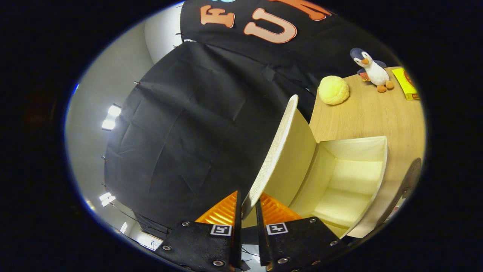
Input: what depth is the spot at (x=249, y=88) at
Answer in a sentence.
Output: Looking through the camera, the spot at (x=249, y=88) is about 34.5 inches away.
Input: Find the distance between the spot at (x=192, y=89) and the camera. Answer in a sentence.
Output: The camera's distance to the spot at (x=192, y=89) comes out to 30.2 inches.
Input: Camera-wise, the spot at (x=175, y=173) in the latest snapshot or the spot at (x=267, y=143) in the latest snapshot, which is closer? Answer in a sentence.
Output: Of the spot at (x=175, y=173) in the latest snapshot and the spot at (x=267, y=143) in the latest snapshot, the shallower in depth is the spot at (x=175, y=173) in the latest snapshot.
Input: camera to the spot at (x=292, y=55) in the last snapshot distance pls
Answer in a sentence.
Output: From where the picture was taken, the spot at (x=292, y=55) in the last snapshot is about 24.8 inches away.
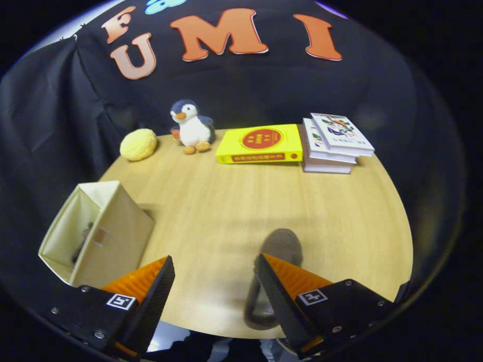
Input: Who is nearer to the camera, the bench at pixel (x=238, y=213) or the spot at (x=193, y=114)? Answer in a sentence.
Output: Of the bench at pixel (x=238, y=213) and the spot at (x=193, y=114), the camera is closer to the bench at pixel (x=238, y=213).
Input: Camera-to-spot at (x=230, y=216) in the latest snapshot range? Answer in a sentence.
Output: Measured from the camera, the spot at (x=230, y=216) in the latest snapshot is 15.5 inches away.
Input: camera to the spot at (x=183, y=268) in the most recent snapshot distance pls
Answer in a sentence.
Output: Relative to the camera, the spot at (x=183, y=268) in the most recent snapshot sits at a depth of 11.8 inches.
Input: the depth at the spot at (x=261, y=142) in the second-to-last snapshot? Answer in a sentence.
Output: The distance between the lens and the spot at (x=261, y=142) in the second-to-last snapshot is 35.0 inches.
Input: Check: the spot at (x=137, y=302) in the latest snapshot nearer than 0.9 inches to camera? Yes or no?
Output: No
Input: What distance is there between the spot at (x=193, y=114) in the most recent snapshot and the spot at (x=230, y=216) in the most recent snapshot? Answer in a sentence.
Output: The spot at (x=230, y=216) in the most recent snapshot lies at a distance from the spot at (x=193, y=114) in the most recent snapshot of about 16.4 inches.
